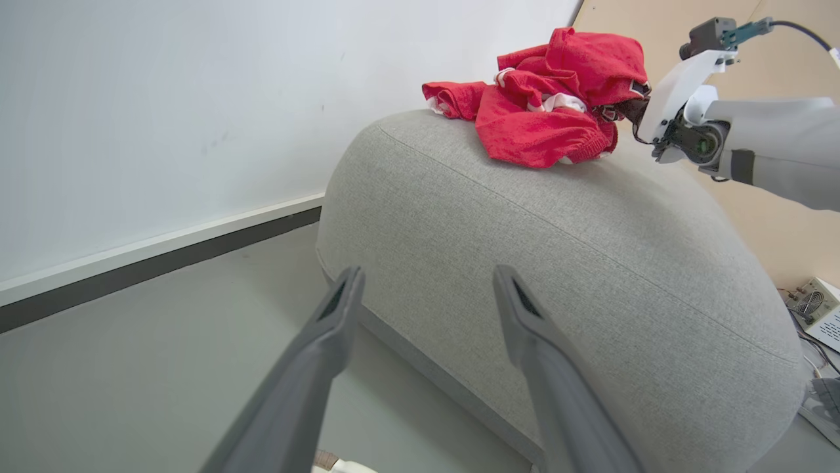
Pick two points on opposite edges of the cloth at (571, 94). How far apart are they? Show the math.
Real size ≈ 20.5 cm
Edges: (478, 134), (643, 65)
Apparent size = √((643 - 478)² + (134 - 65)²) = 179 px
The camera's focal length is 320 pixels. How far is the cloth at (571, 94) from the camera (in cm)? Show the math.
Depth = focal length × real size / apparent size = 320 × 20.5 / 179 = 36.6 cm
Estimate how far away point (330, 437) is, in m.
0.39
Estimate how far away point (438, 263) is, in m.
0.35
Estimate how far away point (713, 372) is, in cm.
25.9
